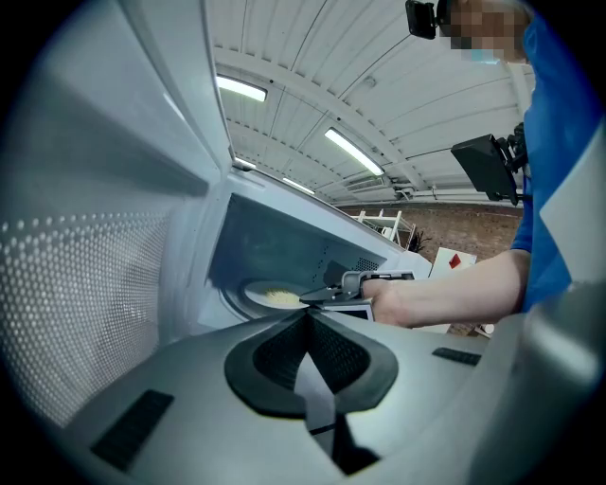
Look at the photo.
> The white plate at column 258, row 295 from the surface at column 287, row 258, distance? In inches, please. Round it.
Roughly 8 in.
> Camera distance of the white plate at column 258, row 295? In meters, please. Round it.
Roughly 0.27 m.
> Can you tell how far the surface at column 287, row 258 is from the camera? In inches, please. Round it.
Roughly 18 in.
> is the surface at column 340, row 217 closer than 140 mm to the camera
Nope.
